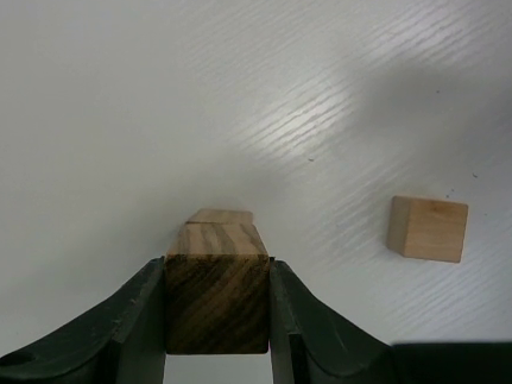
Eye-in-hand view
**Give me the range from the camera to the wood block @ x=427, y=228.**
around 9 in

**Does the width of the wood block @ x=427, y=228 exceed 2 in?**
no

